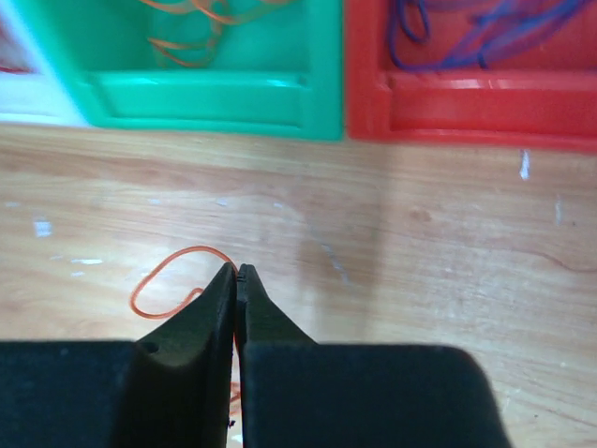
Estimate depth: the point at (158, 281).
0.211 metres

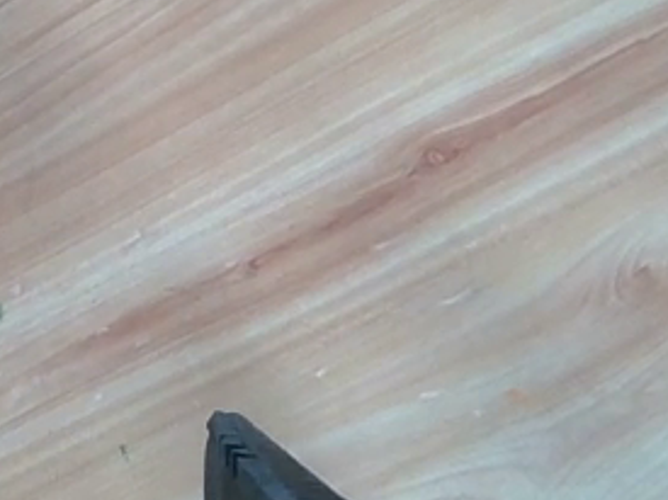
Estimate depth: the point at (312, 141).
0.290 metres

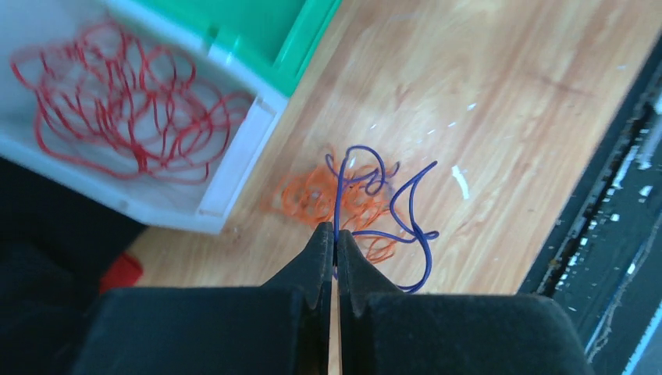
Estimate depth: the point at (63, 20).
0.236 metres

